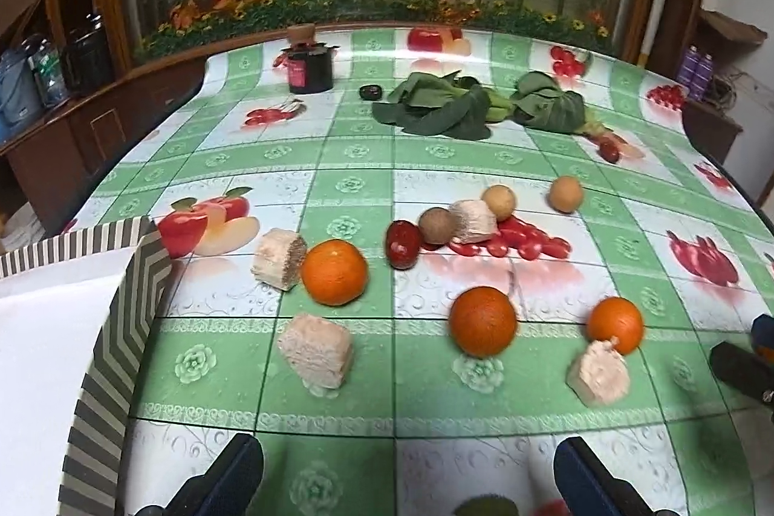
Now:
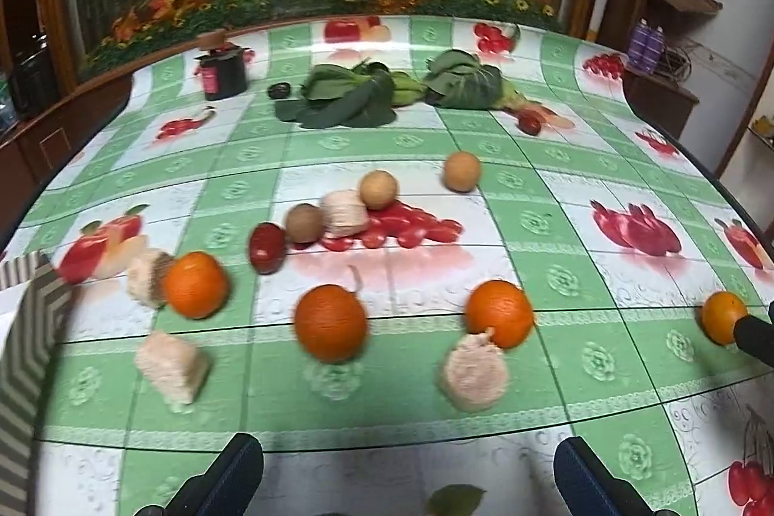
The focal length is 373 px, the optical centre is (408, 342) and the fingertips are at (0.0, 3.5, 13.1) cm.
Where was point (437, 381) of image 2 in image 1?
[567, 381]
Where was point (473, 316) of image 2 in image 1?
[597, 326]
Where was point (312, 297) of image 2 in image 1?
[471, 296]
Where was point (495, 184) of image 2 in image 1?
[591, 209]
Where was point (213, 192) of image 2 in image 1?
[325, 184]
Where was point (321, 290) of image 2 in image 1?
[479, 290]
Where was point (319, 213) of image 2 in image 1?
[453, 219]
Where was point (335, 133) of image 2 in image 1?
[439, 142]
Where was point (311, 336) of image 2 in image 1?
[469, 331]
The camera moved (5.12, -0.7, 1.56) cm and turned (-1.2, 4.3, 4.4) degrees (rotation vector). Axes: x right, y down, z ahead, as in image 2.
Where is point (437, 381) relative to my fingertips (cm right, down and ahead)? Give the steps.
In image 1: (567, 381)
Lens distortion: too large to triangulate
Depth by eye: about 15.5 cm
Right of the camera = (x - centre x) * depth / focal length = (437 - 408) * 15.5 / 373 = 1.2 cm
Down from the camera = (y - centre y) * depth / focal length = (381 - 342) * 15.5 / 373 = 1.6 cm
Offset = (right, down, depth) - fingertips = (1.2, 1.6, 15.5) - (0.0, 3.5, 13.1) = (1.2, -1.9, 2.4) cm
If I closed now, would that point be between the fingertips? no
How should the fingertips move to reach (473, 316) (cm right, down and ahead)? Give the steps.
In image 1: (597, 326)
Lens distortion: too large to triangulate
Depth by eye: about 15.2 cm
Right of the camera = (x - centre x) * depth / focal length = (473 - 408) * 15.2 / 373 = 2.6 cm
Down from the camera = (y - centre y) * depth / focal length = (316 - 342) * 15.2 / 373 = -1.1 cm
Offset = (right, down, depth) - fingertips = (2.6, -1.1, 15.2) - (0.0, 3.5, 13.1) = (2.6, -4.6, 2.1) cm
If I closed now, would that point be between the fingertips? no
